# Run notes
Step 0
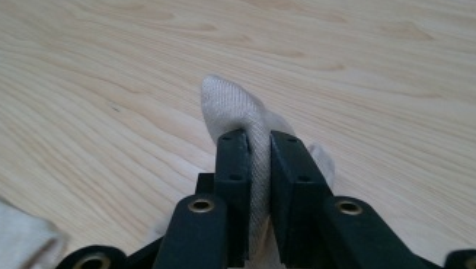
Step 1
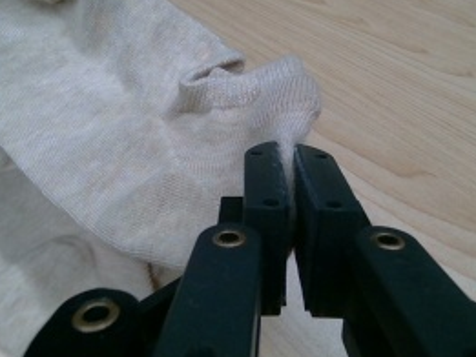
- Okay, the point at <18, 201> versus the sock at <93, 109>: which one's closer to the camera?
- the sock at <93, 109>
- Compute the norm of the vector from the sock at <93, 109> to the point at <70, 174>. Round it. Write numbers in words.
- three centimetres
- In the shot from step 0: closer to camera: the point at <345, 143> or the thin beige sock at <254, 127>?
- the thin beige sock at <254, 127>
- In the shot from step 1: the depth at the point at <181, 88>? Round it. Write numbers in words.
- twelve centimetres
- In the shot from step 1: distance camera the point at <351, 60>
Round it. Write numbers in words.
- twenty-five centimetres
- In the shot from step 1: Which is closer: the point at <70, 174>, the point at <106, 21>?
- the point at <70, 174>
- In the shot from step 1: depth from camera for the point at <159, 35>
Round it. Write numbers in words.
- fourteen centimetres
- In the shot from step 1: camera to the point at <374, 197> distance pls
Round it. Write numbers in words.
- nineteen centimetres
